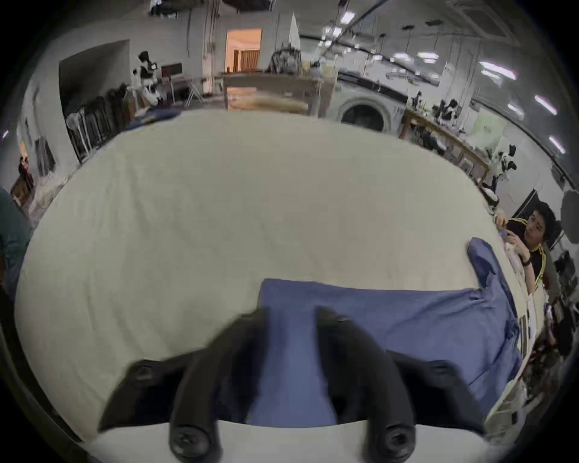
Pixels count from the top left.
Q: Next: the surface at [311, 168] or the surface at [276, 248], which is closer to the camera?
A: the surface at [276, 248]
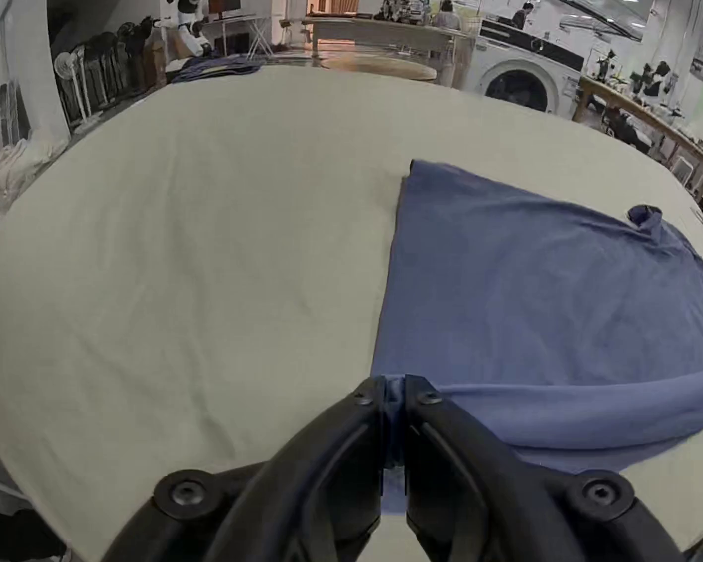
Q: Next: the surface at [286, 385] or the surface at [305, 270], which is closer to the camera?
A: the surface at [286, 385]
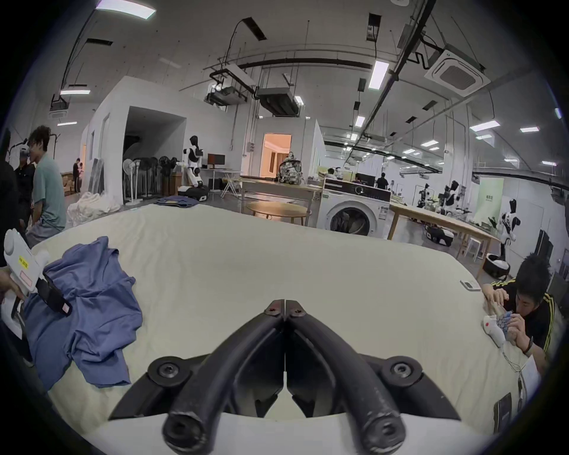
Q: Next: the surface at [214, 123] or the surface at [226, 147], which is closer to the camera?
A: the surface at [214, 123]
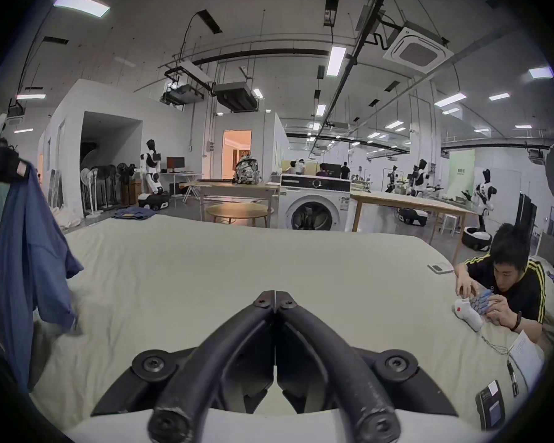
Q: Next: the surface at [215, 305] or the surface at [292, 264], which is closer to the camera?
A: the surface at [215, 305]
